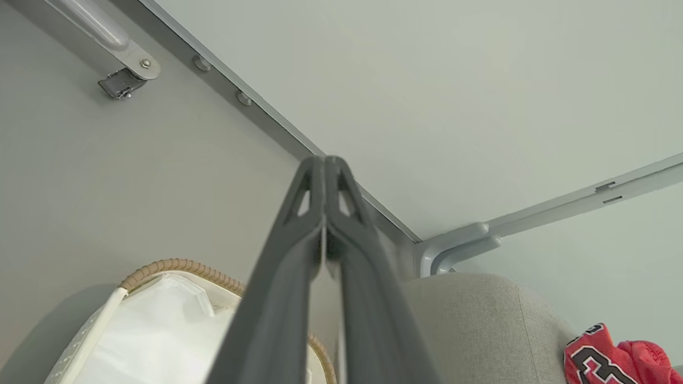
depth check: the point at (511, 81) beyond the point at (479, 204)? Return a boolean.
False
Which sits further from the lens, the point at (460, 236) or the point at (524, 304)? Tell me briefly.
The point at (460, 236), it's more distant.
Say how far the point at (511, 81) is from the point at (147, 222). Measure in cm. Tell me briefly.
Best guess: 60.7cm.
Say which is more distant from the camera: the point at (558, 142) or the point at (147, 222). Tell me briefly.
The point at (558, 142), it's more distant.
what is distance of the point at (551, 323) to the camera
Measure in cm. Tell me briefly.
Looks like 59.7cm.
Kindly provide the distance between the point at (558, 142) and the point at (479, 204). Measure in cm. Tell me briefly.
Looks like 20.9cm.
